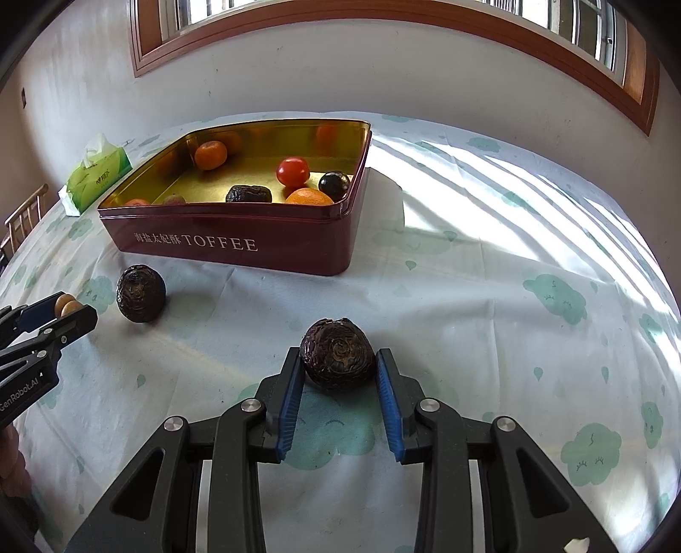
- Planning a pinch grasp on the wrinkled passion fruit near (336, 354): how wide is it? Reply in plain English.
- Looks like 0.030 m.
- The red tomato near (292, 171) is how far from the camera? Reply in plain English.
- The depth is 0.216 m.
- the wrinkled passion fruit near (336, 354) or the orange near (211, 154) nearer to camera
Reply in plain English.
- The wrinkled passion fruit.
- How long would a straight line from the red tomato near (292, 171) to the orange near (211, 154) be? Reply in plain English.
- 0.128 m
